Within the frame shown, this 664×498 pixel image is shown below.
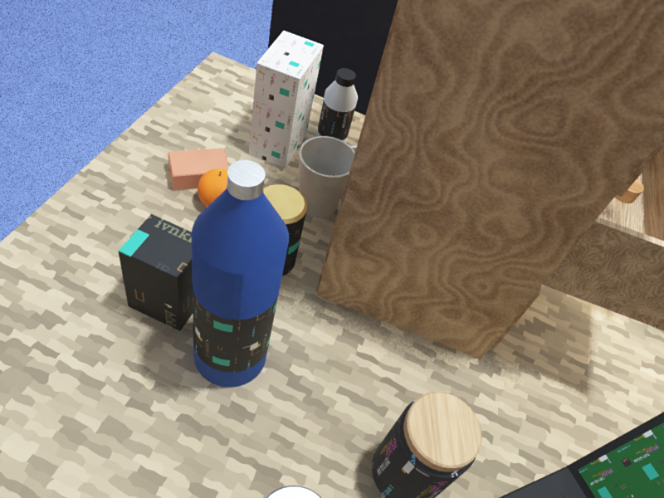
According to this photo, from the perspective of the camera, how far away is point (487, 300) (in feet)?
2.20

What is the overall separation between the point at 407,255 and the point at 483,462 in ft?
0.86

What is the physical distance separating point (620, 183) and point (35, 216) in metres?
0.71

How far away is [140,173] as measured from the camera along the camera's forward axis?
2.800 ft

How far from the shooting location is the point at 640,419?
2.448 feet

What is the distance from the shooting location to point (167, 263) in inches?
24.59

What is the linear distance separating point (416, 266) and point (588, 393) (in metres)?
0.31

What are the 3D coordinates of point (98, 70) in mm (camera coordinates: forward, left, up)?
(2405, 988, 753)

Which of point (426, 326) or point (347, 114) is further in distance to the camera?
point (347, 114)

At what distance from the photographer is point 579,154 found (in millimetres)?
495

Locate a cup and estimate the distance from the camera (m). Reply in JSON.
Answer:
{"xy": [326, 163], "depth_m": 0.858}

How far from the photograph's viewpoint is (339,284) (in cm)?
74.0

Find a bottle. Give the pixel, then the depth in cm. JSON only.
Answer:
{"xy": [236, 278], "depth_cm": 49.8}

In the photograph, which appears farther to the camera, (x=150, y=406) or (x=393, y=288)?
(x=393, y=288)

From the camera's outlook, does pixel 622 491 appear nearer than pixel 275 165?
Yes

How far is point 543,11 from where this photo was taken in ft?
1.38

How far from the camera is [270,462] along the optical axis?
62.7 cm

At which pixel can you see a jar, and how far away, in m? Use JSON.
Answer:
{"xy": [427, 447], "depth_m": 0.525}

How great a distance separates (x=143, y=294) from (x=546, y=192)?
1.509ft

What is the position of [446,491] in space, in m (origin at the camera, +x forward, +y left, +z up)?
(0.642, -0.130, -0.274)

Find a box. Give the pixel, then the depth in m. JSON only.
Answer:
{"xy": [159, 271], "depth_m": 0.621}
